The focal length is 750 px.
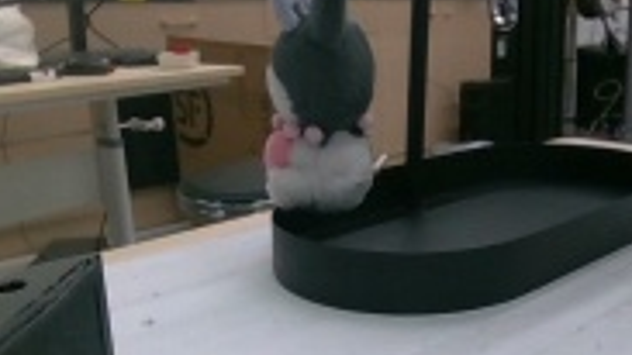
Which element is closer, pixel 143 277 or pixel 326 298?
pixel 326 298

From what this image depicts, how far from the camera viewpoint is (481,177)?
0.552 meters

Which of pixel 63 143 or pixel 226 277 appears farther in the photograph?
pixel 63 143

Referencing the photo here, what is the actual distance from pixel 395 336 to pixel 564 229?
0.110 metres

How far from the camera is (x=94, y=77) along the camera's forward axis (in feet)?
5.244

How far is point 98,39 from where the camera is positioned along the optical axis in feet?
7.238

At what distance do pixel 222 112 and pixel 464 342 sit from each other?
212.4 centimetres

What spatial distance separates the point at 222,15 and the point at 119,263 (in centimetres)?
239.1

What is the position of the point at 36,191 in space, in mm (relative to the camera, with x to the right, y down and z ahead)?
(-703, 41, 1983)

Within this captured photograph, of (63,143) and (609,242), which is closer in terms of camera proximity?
(609,242)

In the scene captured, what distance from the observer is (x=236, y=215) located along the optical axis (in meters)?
1.411

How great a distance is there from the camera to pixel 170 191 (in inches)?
100.27

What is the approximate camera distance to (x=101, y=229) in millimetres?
2373

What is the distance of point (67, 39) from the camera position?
7.291 feet

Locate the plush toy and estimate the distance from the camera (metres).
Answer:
[326, 94], 0.379 metres

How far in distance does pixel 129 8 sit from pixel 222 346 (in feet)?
7.615

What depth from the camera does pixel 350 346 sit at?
0.302m

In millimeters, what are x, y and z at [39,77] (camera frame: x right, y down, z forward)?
(-557, -199, 1612)
